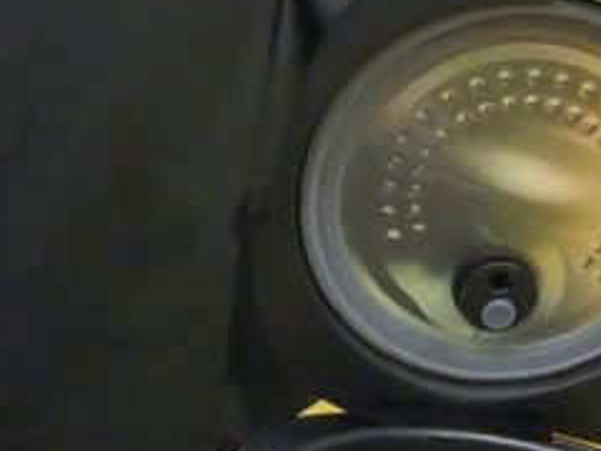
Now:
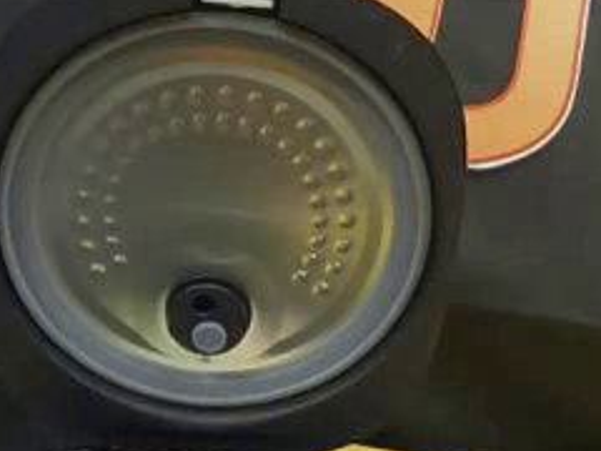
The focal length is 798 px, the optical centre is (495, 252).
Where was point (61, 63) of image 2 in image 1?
[411, 27]
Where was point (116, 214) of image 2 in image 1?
[421, 184]
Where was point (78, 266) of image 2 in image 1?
[372, 233]
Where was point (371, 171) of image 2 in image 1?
out of view
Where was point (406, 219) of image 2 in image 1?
out of view
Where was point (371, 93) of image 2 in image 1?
out of view
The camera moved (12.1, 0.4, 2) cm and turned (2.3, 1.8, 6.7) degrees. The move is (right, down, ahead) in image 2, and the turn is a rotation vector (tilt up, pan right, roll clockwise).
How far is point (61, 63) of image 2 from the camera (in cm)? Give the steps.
Match in image 1: (411, 27)
Lens distortion: too large to triangulate
Estimated depth ~ 27.7 cm
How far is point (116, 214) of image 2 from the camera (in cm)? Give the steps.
Match in image 1: (421, 184)
Lens distortion: too large to triangulate
Estimated depth ~ 32.4 cm
